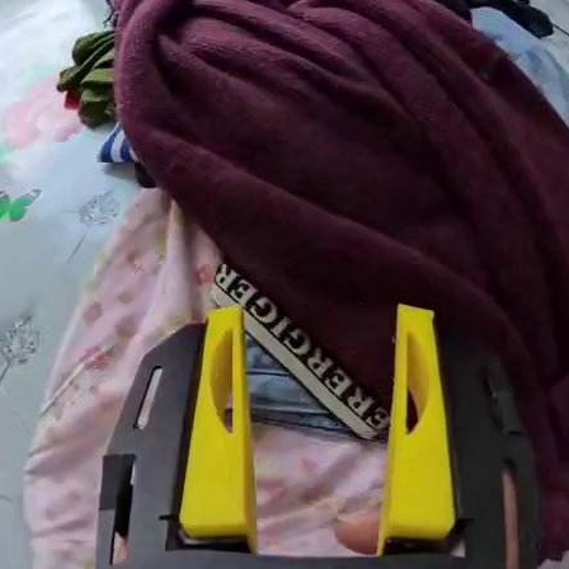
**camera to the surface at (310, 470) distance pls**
20 cm from the camera.

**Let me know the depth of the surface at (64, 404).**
20 cm from the camera.

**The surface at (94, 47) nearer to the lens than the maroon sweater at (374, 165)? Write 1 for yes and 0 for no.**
0

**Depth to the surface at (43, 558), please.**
Maybe 14 cm.

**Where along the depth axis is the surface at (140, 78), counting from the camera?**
About 23 cm.

